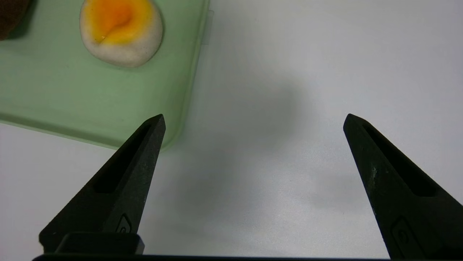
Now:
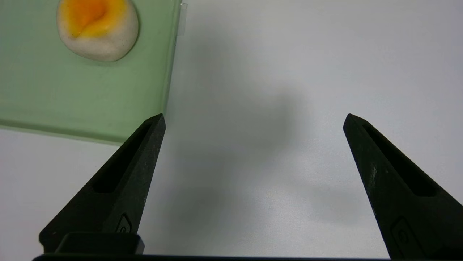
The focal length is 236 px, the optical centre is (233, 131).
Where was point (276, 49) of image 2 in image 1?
[303, 67]
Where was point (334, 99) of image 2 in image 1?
hidden
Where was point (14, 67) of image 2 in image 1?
[34, 65]
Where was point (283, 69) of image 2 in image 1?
[309, 89]
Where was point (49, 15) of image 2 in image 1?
[70, 13]
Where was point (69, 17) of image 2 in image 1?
[93, 21]
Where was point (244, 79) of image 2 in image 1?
[268, 96]
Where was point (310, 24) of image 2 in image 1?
[342, 43]
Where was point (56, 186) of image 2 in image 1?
[72, 187]
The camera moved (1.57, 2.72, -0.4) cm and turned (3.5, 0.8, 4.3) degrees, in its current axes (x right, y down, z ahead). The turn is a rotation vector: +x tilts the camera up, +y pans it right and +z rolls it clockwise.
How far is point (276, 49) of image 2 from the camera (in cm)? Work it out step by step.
Match in image 1: (303, 67)
Lens distortion: small
Without the rotation = (303, 67) rotated by (-3.5, -0.8, -4.3) degrees = (294, 78)
Parallax in y = 78 − 49 = 29 px
Pixels from centre = 78 − 131 = -53 px
Depth = (focal length × move down − pixels from centre × move ahead) / parallax = (236 × 2.72 − (-53) × (-0.4)) / 29 = (641.92 − 21.2) / 29 = 620.72 / 29 = 21.4 cm
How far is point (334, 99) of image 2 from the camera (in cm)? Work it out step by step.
Match in image 1: hidden, so can't triangulate
Depth ≈ 20.8 cm
